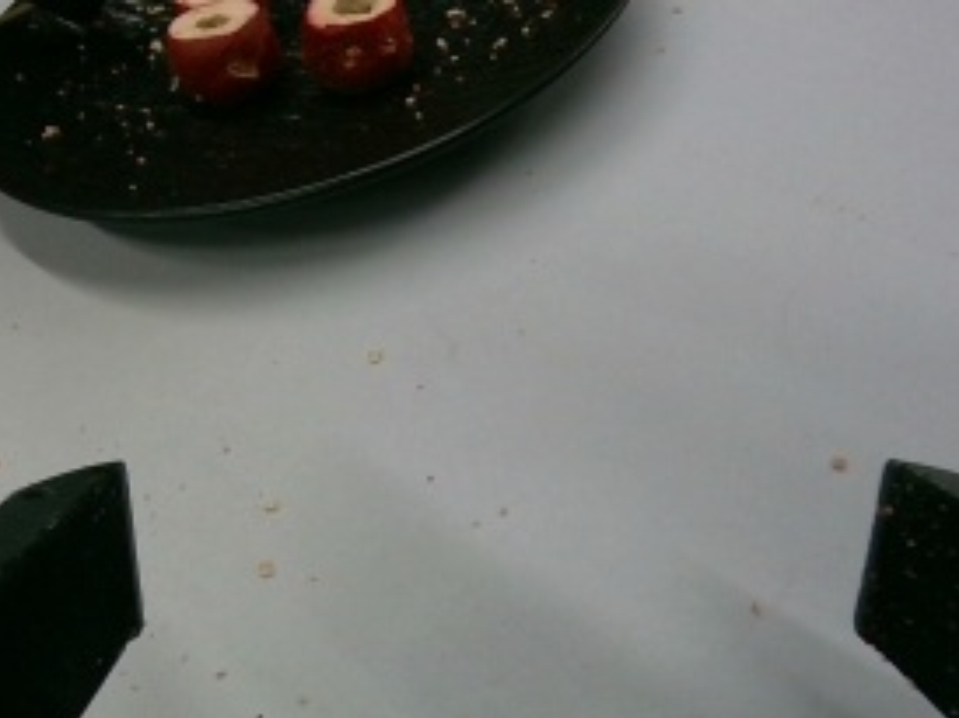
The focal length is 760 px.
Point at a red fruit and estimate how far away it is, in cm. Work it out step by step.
Pixel: (372, 54)
Edge pixels: (302, 47), (411, 47)
Span in the image = 411 - 302 = 109 px
True span ~ 2.9 cm
Depth = focal length * true span / span in the image = 760 * 2.9 / 109 = 20.2 cm
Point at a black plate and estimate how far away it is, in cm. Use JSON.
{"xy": [85, 134], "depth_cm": 21.6}
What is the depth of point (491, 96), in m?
0.179
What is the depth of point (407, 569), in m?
0.135
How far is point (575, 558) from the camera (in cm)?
13.0
